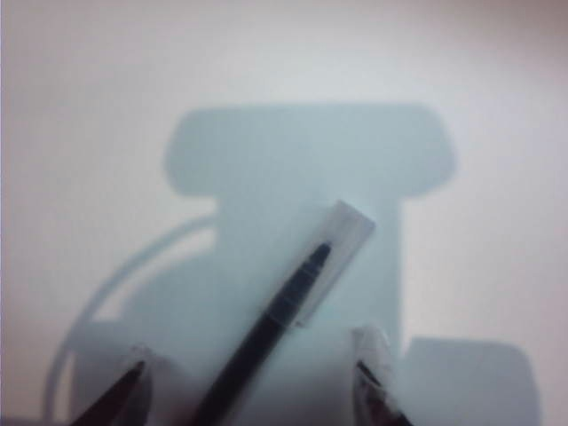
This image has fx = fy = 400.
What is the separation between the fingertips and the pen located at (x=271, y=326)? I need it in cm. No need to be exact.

about 2 cm

